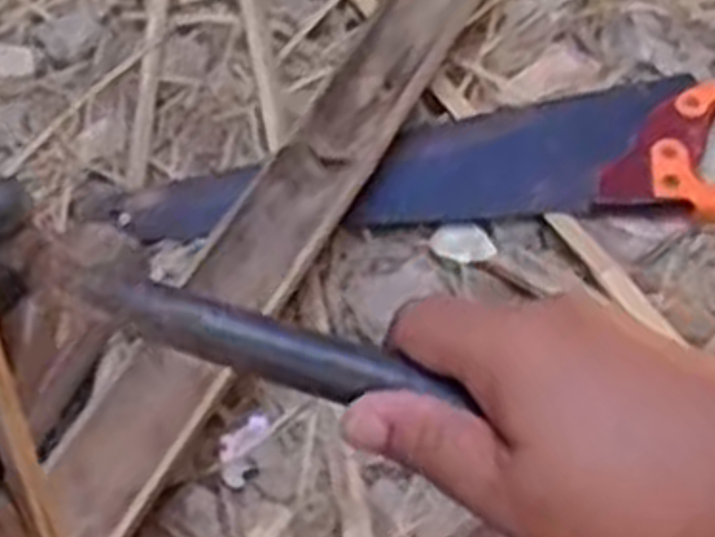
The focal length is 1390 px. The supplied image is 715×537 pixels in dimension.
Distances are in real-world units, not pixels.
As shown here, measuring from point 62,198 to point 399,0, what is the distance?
0.29 meters

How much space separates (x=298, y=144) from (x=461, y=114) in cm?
13.1

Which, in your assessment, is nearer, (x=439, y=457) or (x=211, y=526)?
(x=439, y=457)

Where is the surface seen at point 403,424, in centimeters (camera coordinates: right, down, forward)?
(1.4, 4.7, 42.2)

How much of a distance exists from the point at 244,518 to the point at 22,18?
48.7 centimetres

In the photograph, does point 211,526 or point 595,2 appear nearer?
point 211,526

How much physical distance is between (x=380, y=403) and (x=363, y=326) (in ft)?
1.65

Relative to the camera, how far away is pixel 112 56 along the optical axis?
1075 millimetres

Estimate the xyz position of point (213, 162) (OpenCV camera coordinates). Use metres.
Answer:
(-0.104, -0.078, 1.020)

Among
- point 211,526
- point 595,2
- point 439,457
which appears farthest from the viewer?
point 595,2

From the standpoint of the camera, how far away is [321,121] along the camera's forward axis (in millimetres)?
979

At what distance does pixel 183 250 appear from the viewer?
0.96 meters

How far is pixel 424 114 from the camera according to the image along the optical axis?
3.348 ft

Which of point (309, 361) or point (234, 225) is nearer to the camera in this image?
point (309, 361)

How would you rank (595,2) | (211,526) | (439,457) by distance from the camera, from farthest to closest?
1. (595,2)
2. (211,526)
3. (439,457)

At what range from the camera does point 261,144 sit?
101.9cm

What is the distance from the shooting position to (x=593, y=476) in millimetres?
387

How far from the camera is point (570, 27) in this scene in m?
1.07

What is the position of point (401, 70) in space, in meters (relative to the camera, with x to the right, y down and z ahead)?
(0.032, -0.146, 1.018)

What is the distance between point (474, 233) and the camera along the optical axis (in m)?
0.96

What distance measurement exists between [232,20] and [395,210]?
0.23 metres

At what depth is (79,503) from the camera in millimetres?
837

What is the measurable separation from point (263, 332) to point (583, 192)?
0.54 m
